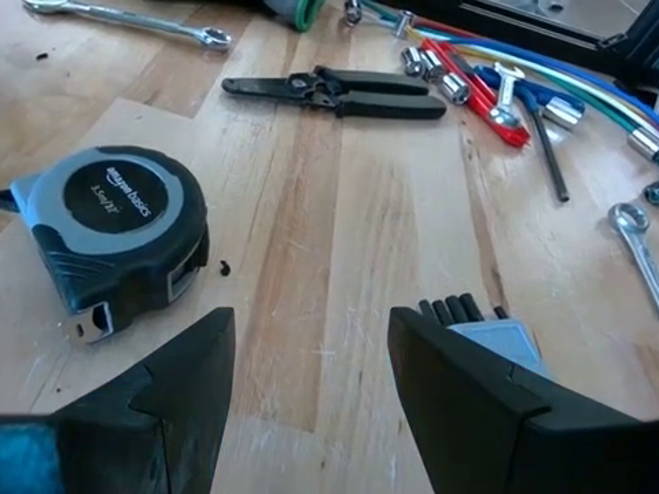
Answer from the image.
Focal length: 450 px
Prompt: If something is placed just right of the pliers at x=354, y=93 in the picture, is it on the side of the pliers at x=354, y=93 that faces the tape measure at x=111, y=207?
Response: No.

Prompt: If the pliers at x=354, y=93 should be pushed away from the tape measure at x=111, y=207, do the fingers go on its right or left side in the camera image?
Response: Left.

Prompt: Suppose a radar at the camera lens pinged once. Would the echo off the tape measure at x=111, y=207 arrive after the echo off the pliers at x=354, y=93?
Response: No.

